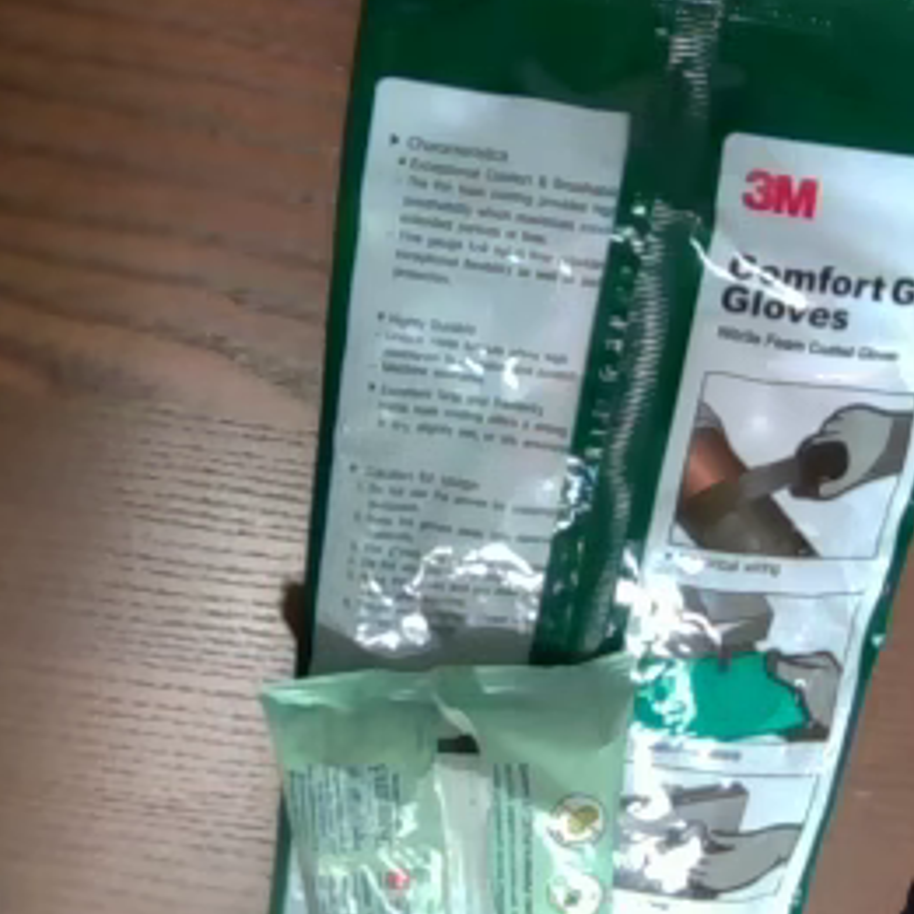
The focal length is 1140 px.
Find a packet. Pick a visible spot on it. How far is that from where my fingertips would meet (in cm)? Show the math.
Where the fingertips would meet: pixel (427, 899), depth: about 9.5 cm
Packet: pixel (449, 831), depth: about 25.4 cm
Ahead = object depth - fingertip depth = 25.4 - 9.5 = 15.9 cm
Right of the fingertips: about 0.3 cm
Down from the fingertips: about 4.1 cm
Total distance = sqrt(ahead^2 + right^2 + down^2) = sqrt(15.9^2 + 0.3^2 + 4.1^2) = 16.4 cm
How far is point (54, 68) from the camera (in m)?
0.23
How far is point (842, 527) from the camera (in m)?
0.25
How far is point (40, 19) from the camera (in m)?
0.23
